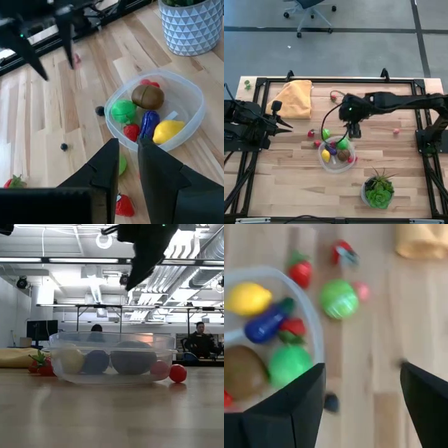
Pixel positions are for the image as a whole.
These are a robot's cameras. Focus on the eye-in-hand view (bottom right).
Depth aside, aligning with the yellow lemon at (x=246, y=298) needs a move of 13.2 cm to the left and 1.4 cm up.
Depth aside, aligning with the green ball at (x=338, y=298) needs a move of 2.1 cm to the left and 1.2 cm up.
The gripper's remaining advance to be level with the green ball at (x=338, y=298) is 15.9 cm.
